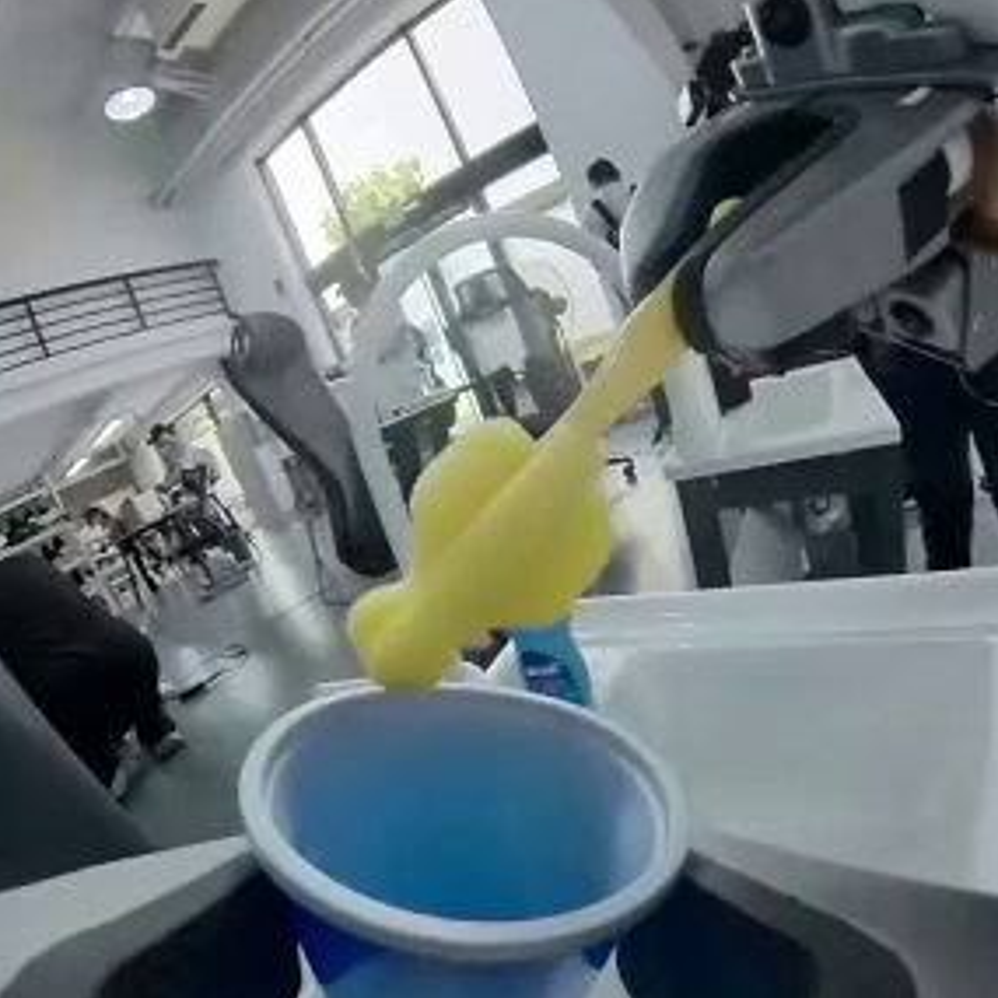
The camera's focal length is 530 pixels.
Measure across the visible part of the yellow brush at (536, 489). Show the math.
Real size ≈ 3.4 cm
Edges: (470, 431), (607, 551)
Size in pixels = √((607 - 470)² + (551 - 431)²) = 182 px
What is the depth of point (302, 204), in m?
4.888
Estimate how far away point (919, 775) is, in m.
0.263
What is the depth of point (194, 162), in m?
4.498
